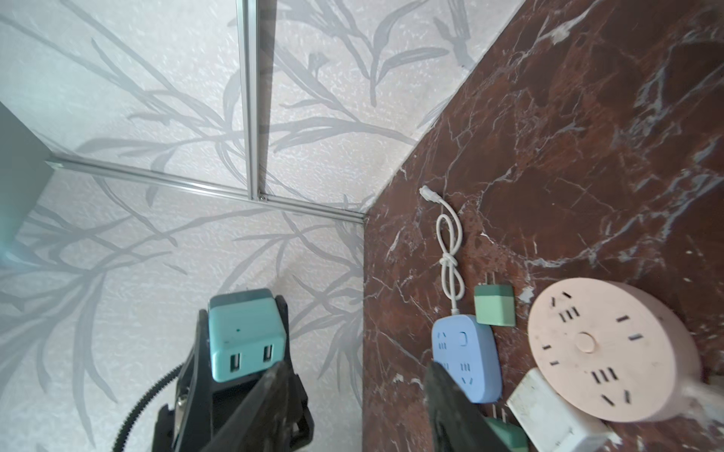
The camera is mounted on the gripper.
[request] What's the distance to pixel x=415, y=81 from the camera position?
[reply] 518 millimetres.
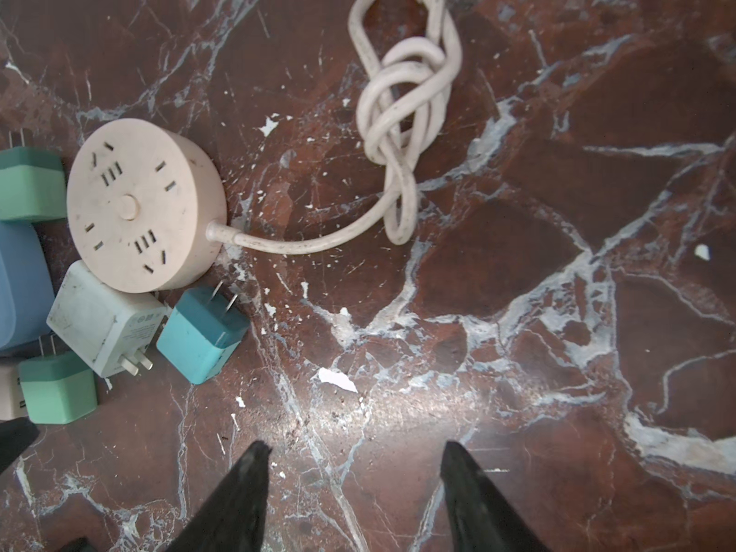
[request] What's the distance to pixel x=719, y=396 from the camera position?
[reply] 165 millimetres.
